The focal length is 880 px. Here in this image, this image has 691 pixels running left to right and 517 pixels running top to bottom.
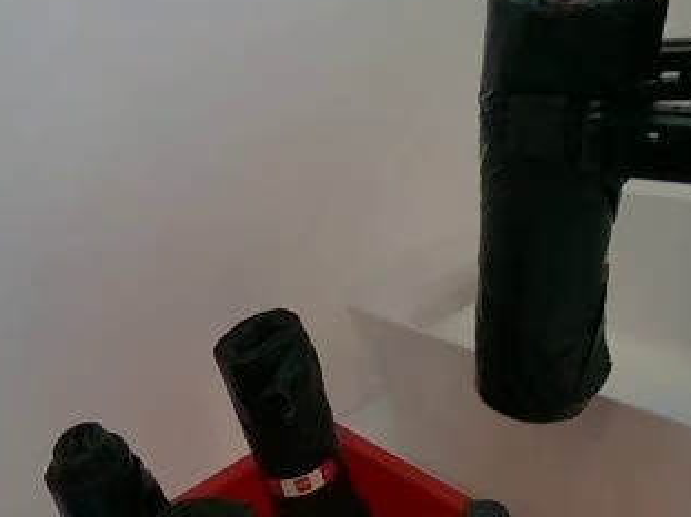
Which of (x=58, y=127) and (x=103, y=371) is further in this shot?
(x=103, y=371)

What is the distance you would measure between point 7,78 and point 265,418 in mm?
236

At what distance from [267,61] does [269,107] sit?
2.9cm

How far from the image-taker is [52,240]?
49.3cm

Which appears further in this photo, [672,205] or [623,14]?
[672,205]

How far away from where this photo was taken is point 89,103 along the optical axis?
1.615ft

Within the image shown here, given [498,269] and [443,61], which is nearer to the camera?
[498,269]

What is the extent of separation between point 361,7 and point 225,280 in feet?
0.665

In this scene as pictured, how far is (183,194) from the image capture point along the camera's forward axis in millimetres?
536

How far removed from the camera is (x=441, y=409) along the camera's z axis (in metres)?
0.500

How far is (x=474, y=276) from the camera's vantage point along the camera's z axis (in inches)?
24.45

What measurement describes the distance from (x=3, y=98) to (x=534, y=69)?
30.8cm

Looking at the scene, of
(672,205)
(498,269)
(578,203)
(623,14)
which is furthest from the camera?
(672,205)

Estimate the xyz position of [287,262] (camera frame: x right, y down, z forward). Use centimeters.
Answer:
(-4.0, 0.3, 59.0)

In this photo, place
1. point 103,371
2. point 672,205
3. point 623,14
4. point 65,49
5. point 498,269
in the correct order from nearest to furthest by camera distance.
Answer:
point 623,14
point 498,269
point 65,49
point 103,371
point 672,205

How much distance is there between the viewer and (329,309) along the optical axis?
61.7cm

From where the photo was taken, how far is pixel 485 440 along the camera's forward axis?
1.570 feet

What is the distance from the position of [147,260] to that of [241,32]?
6.02 inches

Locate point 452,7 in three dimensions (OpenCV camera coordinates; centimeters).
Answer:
(7.4, -17.8, 63.1)

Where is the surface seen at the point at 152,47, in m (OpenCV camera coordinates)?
(-0.114, -0.125, 0.508)

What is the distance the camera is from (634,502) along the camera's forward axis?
1.323ft

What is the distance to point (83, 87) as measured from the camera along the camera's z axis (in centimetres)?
48.8

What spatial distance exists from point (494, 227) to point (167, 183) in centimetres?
27.1
